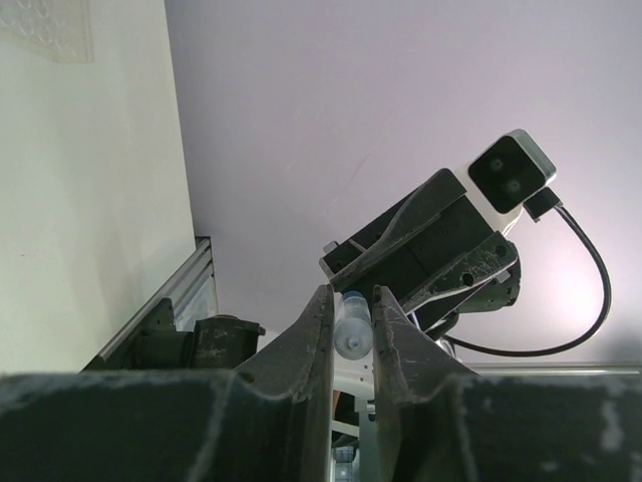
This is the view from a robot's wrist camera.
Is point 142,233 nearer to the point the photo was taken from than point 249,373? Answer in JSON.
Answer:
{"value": false}
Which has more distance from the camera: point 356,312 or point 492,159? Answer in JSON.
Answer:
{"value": "point 492,159"}
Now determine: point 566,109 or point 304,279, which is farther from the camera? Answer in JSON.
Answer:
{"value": "point 304,279"}
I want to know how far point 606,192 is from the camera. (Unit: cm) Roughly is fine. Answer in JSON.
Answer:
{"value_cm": 75}
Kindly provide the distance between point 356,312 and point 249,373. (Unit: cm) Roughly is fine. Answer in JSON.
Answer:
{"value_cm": 6}
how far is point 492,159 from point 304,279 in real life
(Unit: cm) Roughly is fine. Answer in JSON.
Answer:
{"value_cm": 61}
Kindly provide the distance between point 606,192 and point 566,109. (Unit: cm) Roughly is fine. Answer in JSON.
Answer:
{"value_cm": 18}
